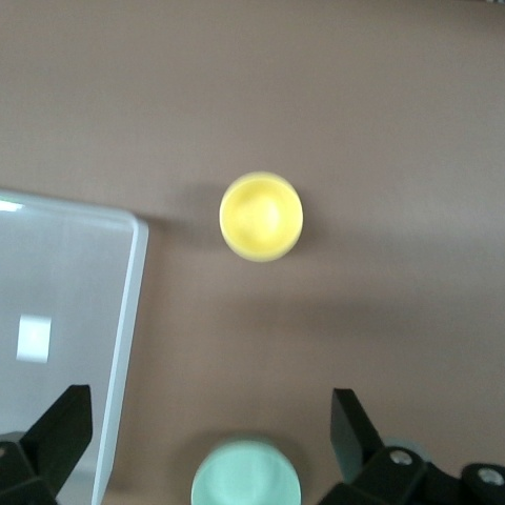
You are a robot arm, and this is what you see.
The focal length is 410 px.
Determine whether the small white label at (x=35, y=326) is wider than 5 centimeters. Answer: No.
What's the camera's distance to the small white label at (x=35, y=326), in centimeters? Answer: 46 centimeters from the camera.
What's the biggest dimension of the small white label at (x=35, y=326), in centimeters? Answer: around 5 centimeters
